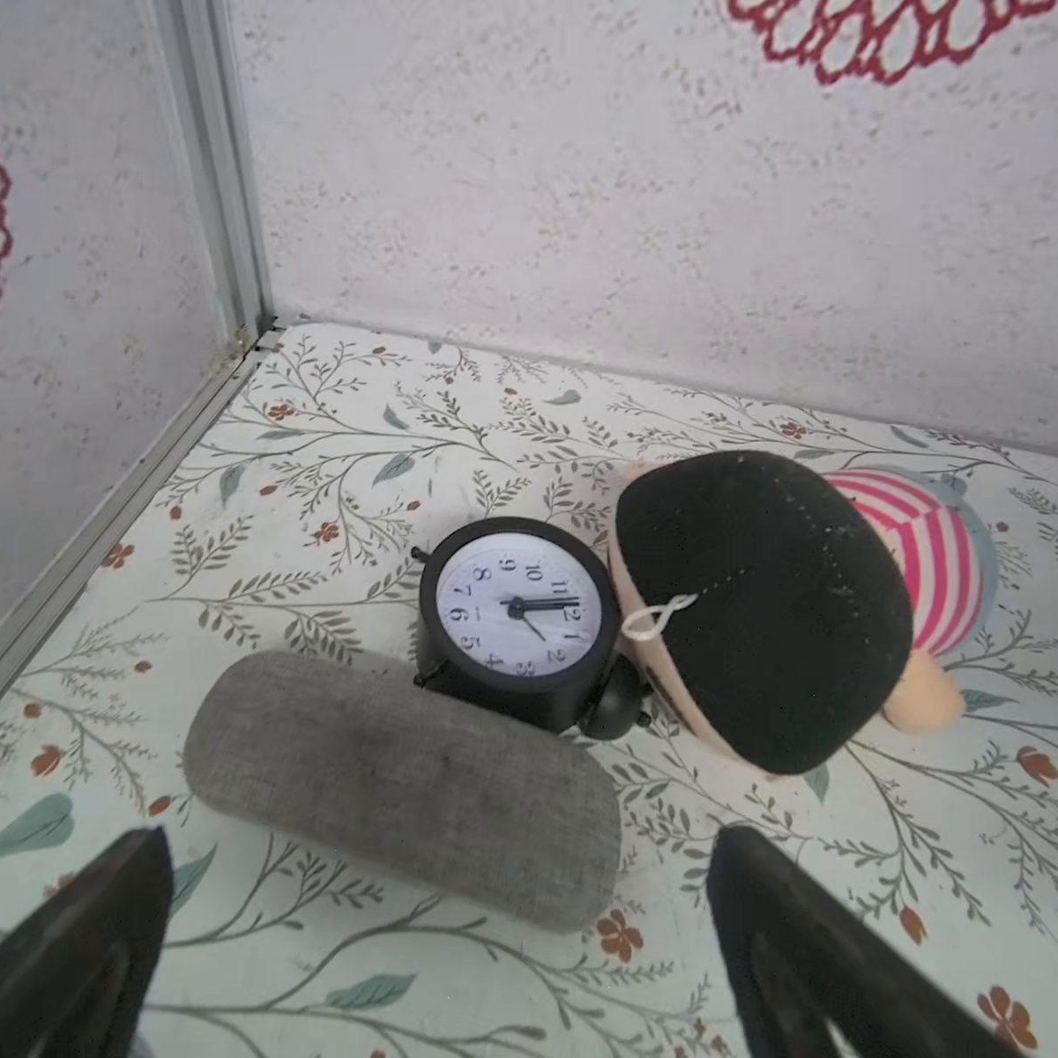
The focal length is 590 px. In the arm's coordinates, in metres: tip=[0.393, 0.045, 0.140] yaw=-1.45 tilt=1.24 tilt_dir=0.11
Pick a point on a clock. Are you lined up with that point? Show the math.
Clock: at (515, 607)
Going straight down, the gripper lands at: (447, 998)
Gap right in the picture: about 0.027 m
Gap up in the picture: about 0.122 m
Picture right, in the arm's axes = (cos(yaw), sin(yaw)) = (cos(-1.45), sin(-1.45)) = (0.121, -0.993)
Picture up, in the arm's axes = (-sin(yaw), cos(yaw)) = (0.993, 0.121)
Move = gap right * picture right + gap up * picture up = 0.027 * (0.121, -0.993) + 0.122 * (0.993, 0.121) = (0.124, -0.012) m
Target = tip + move = (0.393, 0.045) + (0.124, -0.012) = (0.517, 0.033) m
Distance to move = sqrt(0.124^2 + (-0.012)^2) = 0.125 m
Lined up (within 0.02 m)? 0.125 >= 0.02, so no
